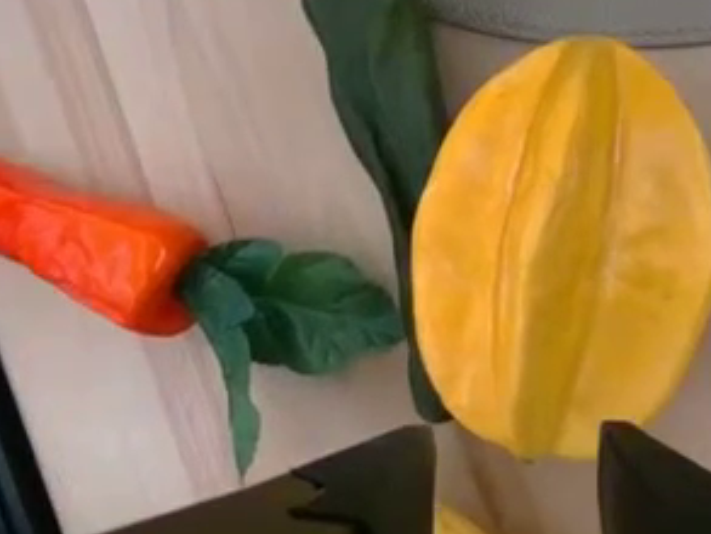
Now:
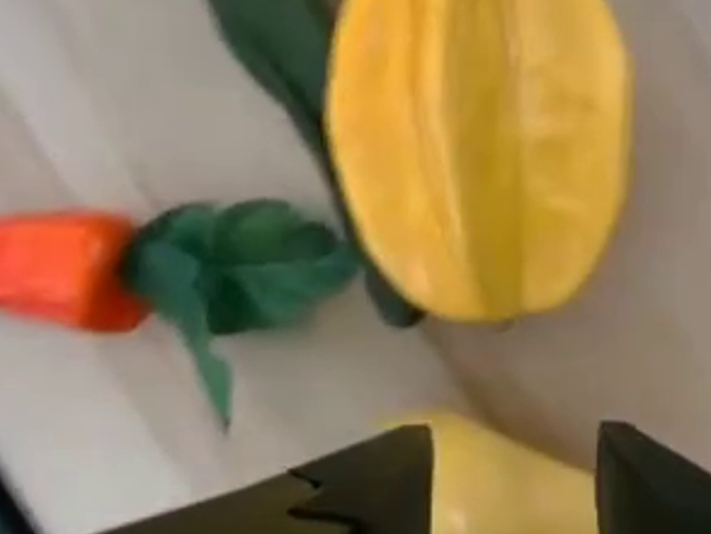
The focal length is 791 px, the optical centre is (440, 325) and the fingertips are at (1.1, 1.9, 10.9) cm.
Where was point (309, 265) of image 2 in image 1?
[358, 323]
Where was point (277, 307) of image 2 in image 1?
[318, 354]
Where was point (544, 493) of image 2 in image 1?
out of view
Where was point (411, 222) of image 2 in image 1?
[468, 338]
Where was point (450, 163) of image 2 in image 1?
[524, 305]
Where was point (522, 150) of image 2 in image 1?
[597, 308]
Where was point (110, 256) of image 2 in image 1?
[172, 268]
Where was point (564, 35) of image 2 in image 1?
[666, 210]
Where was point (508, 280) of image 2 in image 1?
[547, 424]
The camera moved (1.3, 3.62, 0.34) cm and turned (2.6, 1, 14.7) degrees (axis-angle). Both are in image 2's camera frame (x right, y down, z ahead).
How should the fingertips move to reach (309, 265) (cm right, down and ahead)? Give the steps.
In image 1: (358, 323)
Lens distortion: small
With the camera's turn undone = (358, 323) rotated by (-2.6, -1, -14.7) degrees = (351, 381)
Disparity in y = 381 - 265 = 116 px
Pixels from centre = 381 - 325 = 56 px
Depth = (focal length · move down - pixels from centre · move ahead) / disparity = (791 · 3.62 - 56 · 0.34) / 116 = (2863.42 - 19.04) / 116 = 2844.38 / 116 = 24.5 cm
Right of the camera = (x - centre x) · depth / focal length = (309 - 440) · 24.5 / 791 = -4.1 cm
Down from the camera = (y - centre y) · depth / focal length = (265 - 325) · 24.5 / 791 = -1.9 cm
From the fingertips = (right, down, depth) - fingertips = (-4.1, -1.9, 24.5) - (1.1, 1.9, 10.9) = (-5.2, -3.8, 13.6) cm
Between the fingers? no
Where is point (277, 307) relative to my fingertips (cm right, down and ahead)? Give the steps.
In image 1: (318, 354)
Lens distortion: small
With the camera's turn undone = (318, 354) rotated by (-2.6, -1, -14.7) degrees = (320, 422)
Disparity in y = 422 - 307 = 115 px
Pixels from centre = 422 - 325 = 97 px
Depth = (focal length · move down - pixels from centre · move ahead) / disparity = (791 · 3.62 - 97 · 0.34) / 115 = (2863.42 - 32.98) / 115 = 2830.44 / 115 = 24.6 cm
Right of the camera = (x - centre x) · depth / focal length = (277 - 440) · 24.6 / 791 = -5.1 cm
Down from the camera = (y - centre y) · depth / focal length = (307 - 325) · 24.6 / 791 = -0.6 cm
From the fingertips = (right, down, depth) - fingertips = (-5.1, -0.6, 24.6) - (1.1, 1.9, 10.9) = (-6.2, -2.5, 13.7) cm
Between the fingers? no
